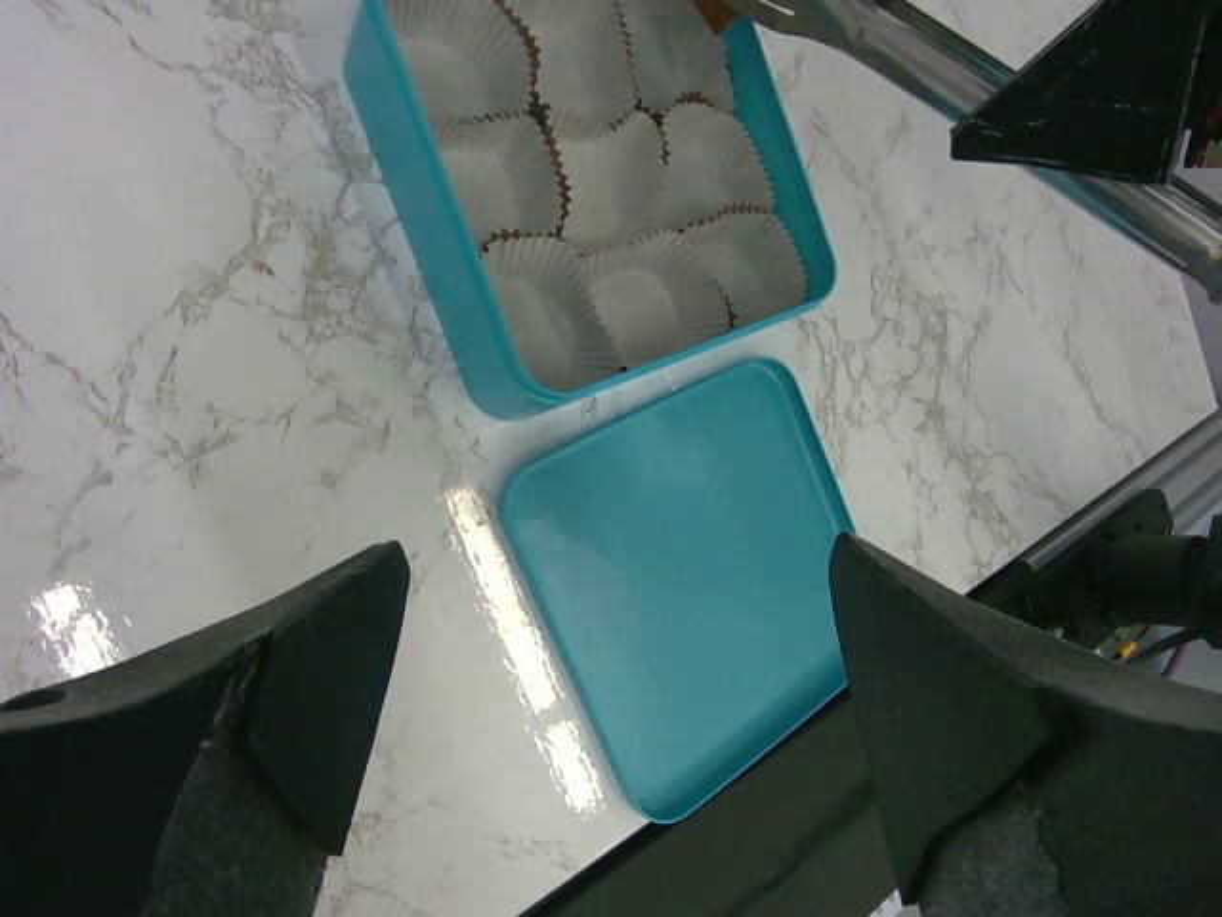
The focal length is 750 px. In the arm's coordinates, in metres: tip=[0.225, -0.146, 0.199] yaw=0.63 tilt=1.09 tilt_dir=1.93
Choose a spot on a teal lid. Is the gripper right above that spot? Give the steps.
Teal lid: at (678, 574)
Going straight down, the gripper lands at: (413, 564)
Error right in the picture ≈ 0.134 m
Error up in the picture ≈ -0.005 m
Picture right, in the arm's axes = (cos(yaw), sin(yaw)) = (cos(0.63), sin(0.63)) = (0.808, 0.589)
Picture up, in the arm's axes = (-sin(yaw), cos(yaw)) = (-0.589, 0.808)
Move = error right × picture right + error up × picture up = 0.134 × (0.808, 0.589) + (-0.005) × (-0.589, 0.808) = (0.111, 0.075) m
New position = tip + move = (0.225, -0.146) + (0.111, 0.075) = (0.336, -0.071) m
Length of the move = √(0.111² + 0.075²) = 0.134 m
Lined up (within 0.02 m)? 0.134 ≥ 0.02, so no
